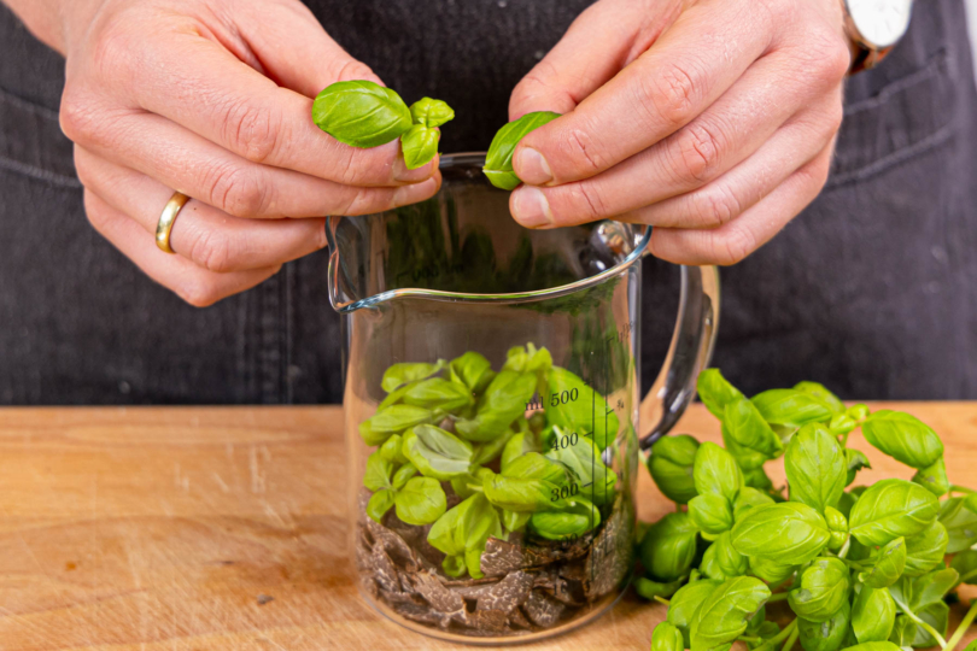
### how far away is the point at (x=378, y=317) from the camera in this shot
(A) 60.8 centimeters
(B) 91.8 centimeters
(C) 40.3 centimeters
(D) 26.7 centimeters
C

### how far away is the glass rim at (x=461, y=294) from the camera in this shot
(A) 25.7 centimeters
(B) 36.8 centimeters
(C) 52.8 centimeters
B

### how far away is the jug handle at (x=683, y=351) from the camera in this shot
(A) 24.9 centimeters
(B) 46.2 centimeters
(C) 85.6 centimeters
B

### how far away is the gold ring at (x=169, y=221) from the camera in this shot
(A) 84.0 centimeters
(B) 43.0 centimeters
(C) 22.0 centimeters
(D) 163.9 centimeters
B

